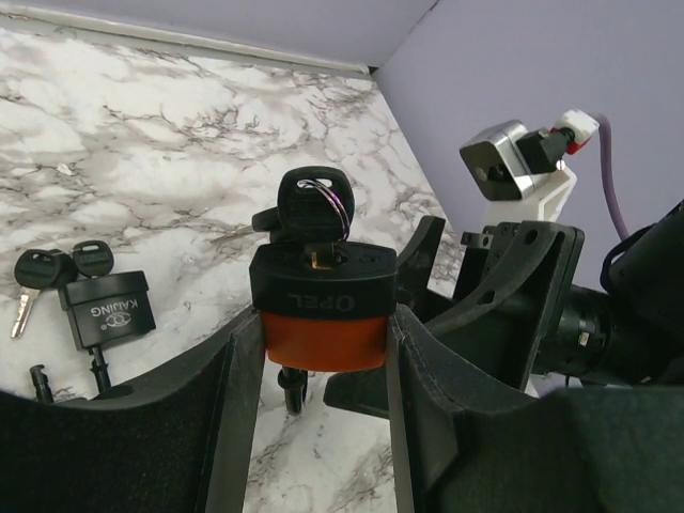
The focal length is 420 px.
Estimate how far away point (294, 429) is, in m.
0.378
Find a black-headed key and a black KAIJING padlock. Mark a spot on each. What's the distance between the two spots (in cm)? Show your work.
Black-headed key: pixel (93, 257), depth ≈ 31.1 cm
Black KAIJING padlock: pixel (108, 309), depth ≈ 29.8 cm
Gap in the image plane ≈ 4.2 cm
Depth gap = 31.1 - 29.8 = 1.3 cm
Distance = sqrt(gap in the image plane^2 + depth gap^2) = sqrt(4.2^2 + 1.3^2) = 4.4 cm
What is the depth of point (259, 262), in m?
0.132
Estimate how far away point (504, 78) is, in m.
0.623
